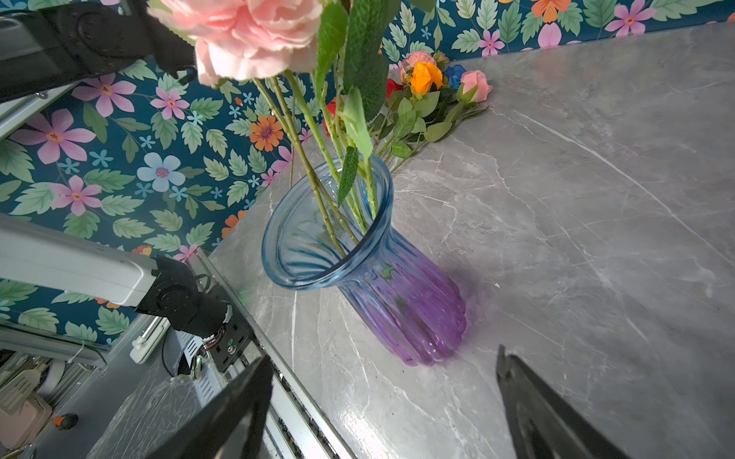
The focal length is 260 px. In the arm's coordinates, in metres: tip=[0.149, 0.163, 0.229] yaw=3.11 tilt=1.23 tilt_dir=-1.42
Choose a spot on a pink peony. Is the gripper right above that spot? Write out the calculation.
Pink peony: at (253, 37)
Where the gripper would land: (486, 423)
Error right in the image ≈ -0.011 m
Error up in the image ≈ 0.092 m
Image right, in the arm's axes = (cos(yaw), sin(yaw)) = (cos(3.11), sin(3.11)) = (-1.000, 0.032)
Image up, in the arm's axes = (-sin(yaw), cos(yaw)) = (-0.032, -1.000)
Move = error right * image right + error up * image up = -0.011 * (-1.000, 0.032) + 0.092 * (-0.032, -1.000) = (0.008, -0.092) m
Goal = tip + move = (0.149, 0.163) + (0.008, -0.092) = (0.157, 0.071) m
Length of the move = sqrt(0.008^2 + (-0.092)^2) = 0.092 m
Lined up (within 0.02 m)? 0.092 >= 0.02, so no
